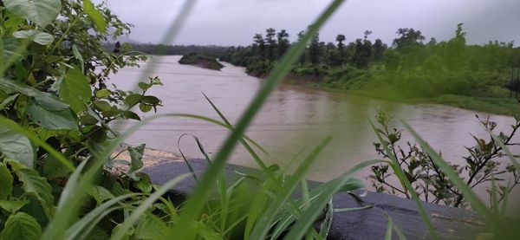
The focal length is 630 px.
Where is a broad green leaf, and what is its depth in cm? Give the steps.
Pixel: (51, 118)
Edge pixels: (26, 111), (77, 126)
Size in the image = √((77 − 26)² + (126 − 111)²) = 53 px
Physical size ≈ 8.0 cm
Distance = focal length × physical size ÷ size in the image = 630 × 8.0 ÷ 53 = 95.1 cm
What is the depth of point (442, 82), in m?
0.490
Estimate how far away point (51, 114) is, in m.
0.952
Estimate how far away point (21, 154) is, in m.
0.872
